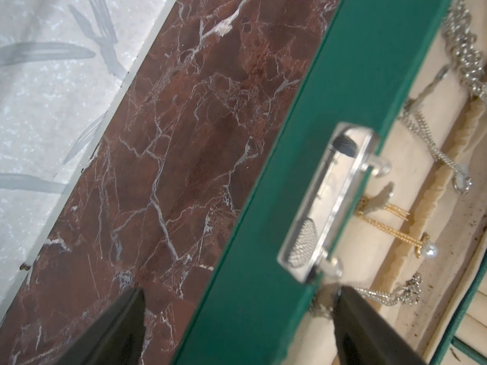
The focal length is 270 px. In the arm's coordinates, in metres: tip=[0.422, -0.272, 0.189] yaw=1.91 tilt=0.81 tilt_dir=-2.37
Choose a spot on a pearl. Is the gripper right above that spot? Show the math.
Pearl: pixel (428, 248)
Where the gripper would land: (236, 300)
Offset right in the image ≈ 0.079 m
Offset up in the image ≈ 0.011 m
Image right, in the arm's axes = (cos(yaw), sin(yaw)) = (cos(1.91), sin(1.91)) = (-0.333, 0.943)
Image up, in the arm's axes = (-sin(yaw), cos(yaw)) = (-0.943, -0.333)
Move = offset right × image right + offset up × image up = 0.079 × (-0.333, 0.943) + 0.011 × (-0.943, -0.333) = (-0.037, 0.071) m
Goal = tip + move = (0.422, -0.272) + (-0.037, 0.071) = (0.385, -0.201) m
Distance to move = √((-0.037)² + 0.071²) = 0.080 m
Lined up (within 0.02 m)? 0.080 ≥ 0.02, so no
